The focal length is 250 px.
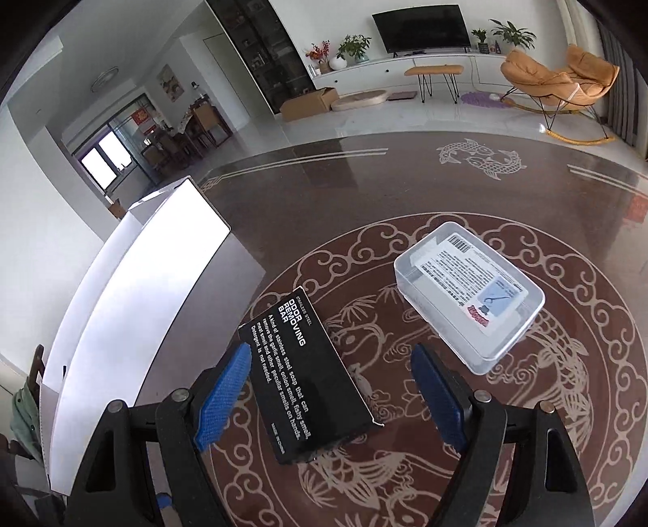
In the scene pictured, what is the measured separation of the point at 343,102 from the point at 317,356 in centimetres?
267.3

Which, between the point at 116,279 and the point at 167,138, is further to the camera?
the point at 167,138

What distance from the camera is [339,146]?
1.209 ft

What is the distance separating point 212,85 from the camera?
2.90 metres

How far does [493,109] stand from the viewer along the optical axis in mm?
1227

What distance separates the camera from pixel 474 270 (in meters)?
0.13

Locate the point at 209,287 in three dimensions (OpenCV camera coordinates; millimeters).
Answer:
(-142, 11, 275)

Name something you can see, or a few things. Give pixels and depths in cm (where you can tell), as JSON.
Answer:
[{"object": "black box", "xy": [308, 377], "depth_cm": 12.9}, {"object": "patterned table", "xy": [567, 194]}, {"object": "clear plastic case", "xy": [470, 292]}, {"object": "white container", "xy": [134, 292], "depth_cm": 21.6}]

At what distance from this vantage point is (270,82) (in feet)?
7.98

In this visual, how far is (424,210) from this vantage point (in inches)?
8.53

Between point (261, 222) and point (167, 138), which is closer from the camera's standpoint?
point (261, 222)

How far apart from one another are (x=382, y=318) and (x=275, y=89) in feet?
11.46

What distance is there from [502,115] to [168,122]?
5.64 meters

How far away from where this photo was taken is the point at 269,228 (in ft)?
0.96

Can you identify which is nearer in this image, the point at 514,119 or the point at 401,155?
the point at 401,155

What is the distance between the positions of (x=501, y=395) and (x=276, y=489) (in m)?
0.16

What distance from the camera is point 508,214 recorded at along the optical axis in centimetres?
17.6

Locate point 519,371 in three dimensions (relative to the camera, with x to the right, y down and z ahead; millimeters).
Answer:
(116, 57, 111)
